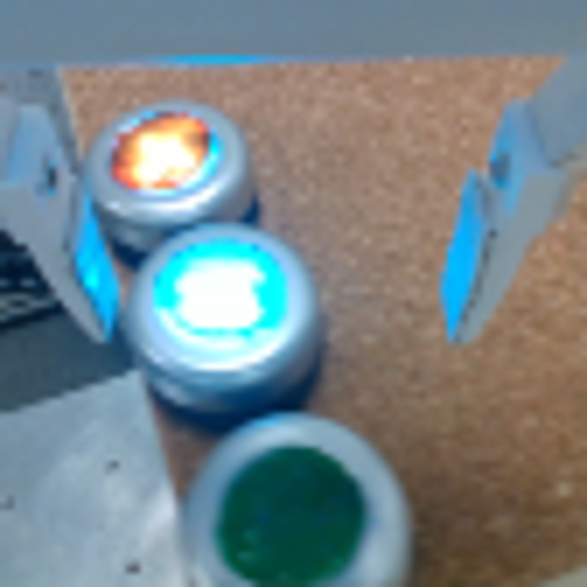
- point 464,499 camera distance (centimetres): 25.0
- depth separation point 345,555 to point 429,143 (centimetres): 12.9
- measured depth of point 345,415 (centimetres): 26.9
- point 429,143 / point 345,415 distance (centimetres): 14.2
